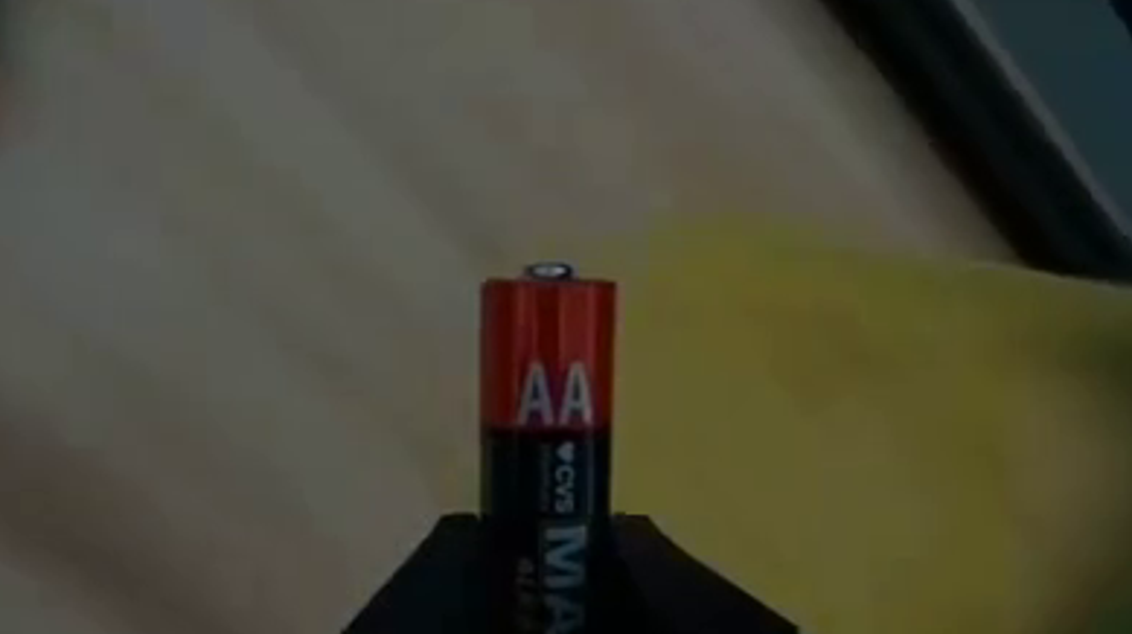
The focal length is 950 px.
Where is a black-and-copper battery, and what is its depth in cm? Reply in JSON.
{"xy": [545, 312], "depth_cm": 9.5}
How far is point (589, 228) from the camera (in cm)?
26.8
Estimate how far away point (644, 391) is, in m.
0.274
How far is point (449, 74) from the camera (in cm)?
25.7
